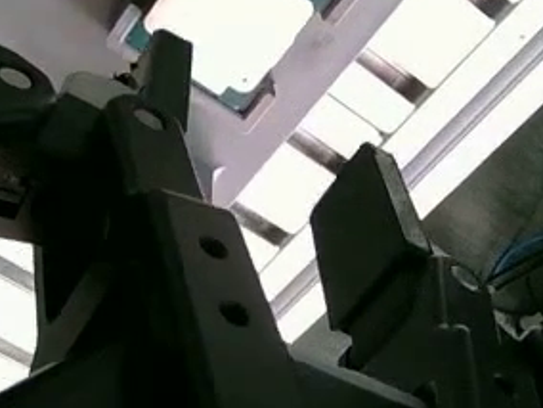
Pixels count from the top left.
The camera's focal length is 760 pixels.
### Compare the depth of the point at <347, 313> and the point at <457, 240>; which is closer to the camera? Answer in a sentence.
Of the point at <347, 313> and the point at <457, 240>, the lower depth value goes to the point at <347, 313>.

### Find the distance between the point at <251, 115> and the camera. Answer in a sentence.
The point at <251, 115> sits 0.258m from the camera.

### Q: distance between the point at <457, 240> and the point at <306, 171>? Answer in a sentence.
The actual distance between the point at <457, 240> and the point at <306, 171> is close to 1.119m.

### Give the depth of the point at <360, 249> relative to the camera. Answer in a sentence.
The photo places the point at <360, 249> at a depth of 0.140m.

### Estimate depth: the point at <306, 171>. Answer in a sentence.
The distance between the camera and the point at <306, 171> comes out to 0.294m.

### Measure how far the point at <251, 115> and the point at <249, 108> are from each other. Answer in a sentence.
The direct distance between the point at <251, 115> and the point at <249, 108> works out to 0.003m.

